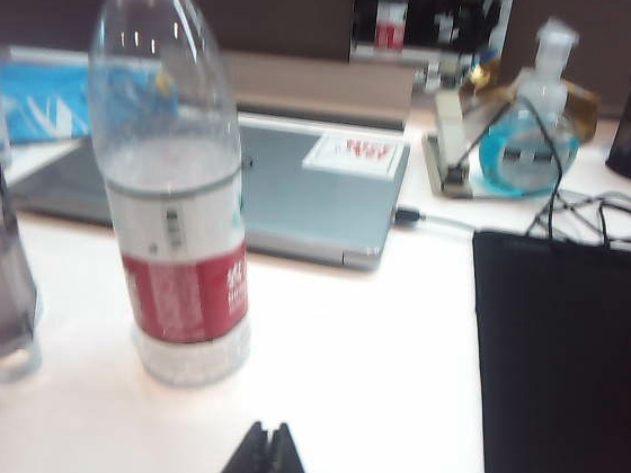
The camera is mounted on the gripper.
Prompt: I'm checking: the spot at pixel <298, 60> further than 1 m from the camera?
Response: No

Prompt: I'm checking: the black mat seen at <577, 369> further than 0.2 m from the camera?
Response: Yes

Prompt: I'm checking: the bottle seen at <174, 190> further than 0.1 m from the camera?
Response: Yes

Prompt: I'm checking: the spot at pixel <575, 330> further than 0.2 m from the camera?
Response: Yes

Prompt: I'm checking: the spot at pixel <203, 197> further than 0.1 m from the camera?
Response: Yes

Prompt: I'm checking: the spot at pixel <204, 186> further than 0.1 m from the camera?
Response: Yes

